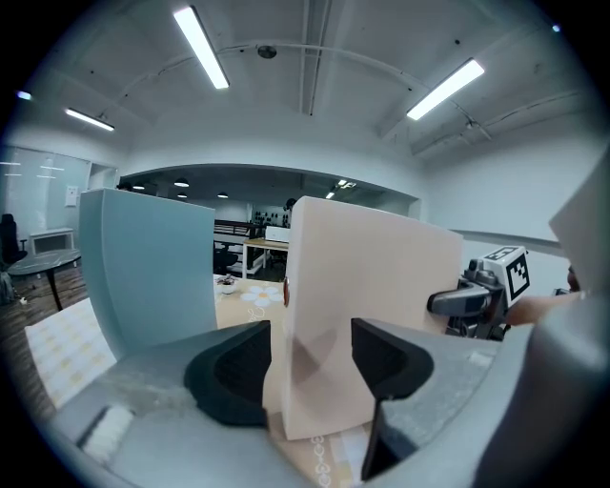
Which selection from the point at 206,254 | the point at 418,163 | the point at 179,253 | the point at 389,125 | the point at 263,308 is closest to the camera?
the point at 179,253

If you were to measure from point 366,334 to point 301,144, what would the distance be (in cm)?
301.1

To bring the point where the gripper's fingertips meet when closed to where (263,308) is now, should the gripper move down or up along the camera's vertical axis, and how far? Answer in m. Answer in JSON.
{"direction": "down", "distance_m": 0.161}

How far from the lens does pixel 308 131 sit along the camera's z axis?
7.501 ft

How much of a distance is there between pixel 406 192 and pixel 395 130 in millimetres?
1246

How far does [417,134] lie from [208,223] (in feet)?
12.09

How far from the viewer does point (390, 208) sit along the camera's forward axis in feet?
13.08

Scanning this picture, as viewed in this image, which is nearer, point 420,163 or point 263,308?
point 263,308

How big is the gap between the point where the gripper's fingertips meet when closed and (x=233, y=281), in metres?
0.53

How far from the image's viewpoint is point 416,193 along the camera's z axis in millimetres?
2567

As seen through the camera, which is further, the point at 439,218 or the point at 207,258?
the point at 439,218

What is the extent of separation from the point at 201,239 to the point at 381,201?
17.052ft

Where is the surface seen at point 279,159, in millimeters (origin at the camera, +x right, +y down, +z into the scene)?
(-546, -1625, 2346)

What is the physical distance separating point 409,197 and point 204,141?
14.834 ft

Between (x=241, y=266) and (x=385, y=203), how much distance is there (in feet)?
14.77

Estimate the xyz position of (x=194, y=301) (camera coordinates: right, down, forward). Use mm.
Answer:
(-211, 97, 215)

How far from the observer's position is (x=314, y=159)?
2389 millimetres

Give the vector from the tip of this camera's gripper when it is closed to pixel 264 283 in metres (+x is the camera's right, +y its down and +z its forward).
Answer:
(-0.233, 0.120, 0.579)

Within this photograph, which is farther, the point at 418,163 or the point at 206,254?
the point at 418,163

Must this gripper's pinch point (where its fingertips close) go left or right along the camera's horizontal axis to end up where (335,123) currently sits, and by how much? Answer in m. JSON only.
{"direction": "right", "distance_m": 0.506}

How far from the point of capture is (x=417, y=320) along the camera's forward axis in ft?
0.46

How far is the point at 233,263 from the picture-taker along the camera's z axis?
6.776 feet

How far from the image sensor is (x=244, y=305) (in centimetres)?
47.8

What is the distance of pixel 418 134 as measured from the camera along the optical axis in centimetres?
199.7

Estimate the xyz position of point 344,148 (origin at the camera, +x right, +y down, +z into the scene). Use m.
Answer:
(0.663, -1.926, 2.385)

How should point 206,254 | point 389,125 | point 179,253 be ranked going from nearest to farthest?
point 179,253, point 206,254, point 389,125

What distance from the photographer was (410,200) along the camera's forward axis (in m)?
2.92
